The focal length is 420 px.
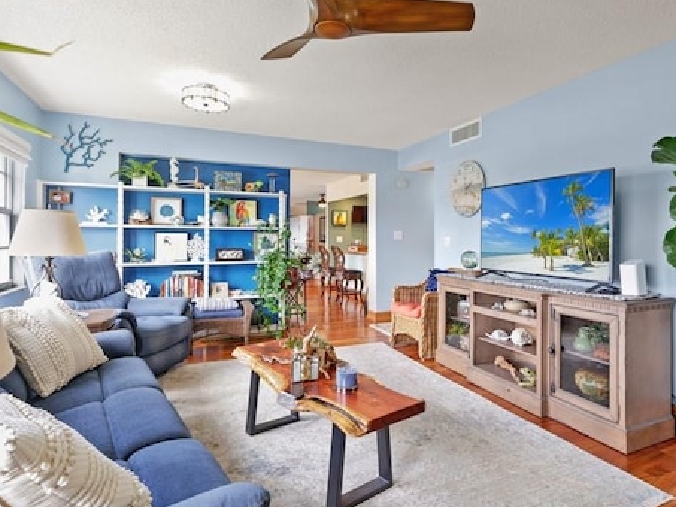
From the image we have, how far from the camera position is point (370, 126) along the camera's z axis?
4771mm

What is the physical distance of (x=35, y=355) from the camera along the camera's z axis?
2231 millimetres

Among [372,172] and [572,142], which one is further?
[372,172]

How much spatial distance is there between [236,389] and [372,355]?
138 centimetres

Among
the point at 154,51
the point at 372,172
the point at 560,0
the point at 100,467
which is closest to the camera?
the point at 100,467

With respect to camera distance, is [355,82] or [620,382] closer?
[620,382]

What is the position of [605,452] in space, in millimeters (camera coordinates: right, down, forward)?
(1526, 1134, 2277)

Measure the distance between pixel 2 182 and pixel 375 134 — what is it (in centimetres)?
369

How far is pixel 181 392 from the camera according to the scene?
340 centimetres

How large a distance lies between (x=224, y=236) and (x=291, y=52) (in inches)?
141

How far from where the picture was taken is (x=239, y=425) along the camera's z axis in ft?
9.20

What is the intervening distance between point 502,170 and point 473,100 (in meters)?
0.73

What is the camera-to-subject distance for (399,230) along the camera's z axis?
19.9 feet

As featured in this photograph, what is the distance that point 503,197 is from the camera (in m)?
3.52

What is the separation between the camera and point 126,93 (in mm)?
3952

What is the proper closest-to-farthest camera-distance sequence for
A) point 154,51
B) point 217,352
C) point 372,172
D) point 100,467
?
point 100,467 → point 154,51 → point 217,352 → point 372,172

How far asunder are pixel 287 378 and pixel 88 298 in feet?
8.72

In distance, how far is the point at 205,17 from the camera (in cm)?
252

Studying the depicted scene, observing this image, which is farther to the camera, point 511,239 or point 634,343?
point 511,239

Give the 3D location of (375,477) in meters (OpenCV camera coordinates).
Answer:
(0.20, 1.12, 2.14)

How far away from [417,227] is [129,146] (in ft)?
12.4

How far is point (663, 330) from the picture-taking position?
95.6 inches

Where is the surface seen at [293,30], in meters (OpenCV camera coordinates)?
(-0.27, -1.40, 2.64)
